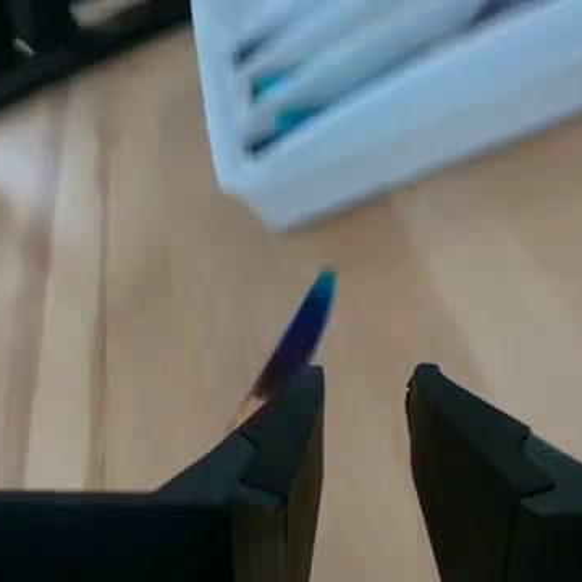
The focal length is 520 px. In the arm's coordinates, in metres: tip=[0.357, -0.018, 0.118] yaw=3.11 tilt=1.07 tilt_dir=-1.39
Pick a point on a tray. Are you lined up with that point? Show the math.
Tray: at (445, 81)
Spot straight below the gripper: (456, 532)
Error right in the picture ≈ 0.037 m (as if seen from straight overhead; perspective puts the point's pixel left of the landing spot)
Error up in the picture ≈ 0.221 m
Picture right, in the arm's axes = (cos(yaw), sin(yaw)) = (cos(3.11), sin(3.11)) = (-1.000, 0.032)
Picture up, in the arm's axes = (-sin(yaw), cos(yaw)) = (-0.032, -1.000)
Move = error right × picture right + error up × picture up = 0.037 × (-1.000, 0.032) + 0.221 × (-0.032, -1.000) = (-0.044, -0.220) m
Target = tip + move = (0.357, -0.018) + (-0.044, -0.220) = (0.313, -0.238) m
Distance to move = √((-0.044)² + (-0.220)²) = 0.224 m
Lined up (within 0.02 m)? 0.224 ≥ 0.02, so no
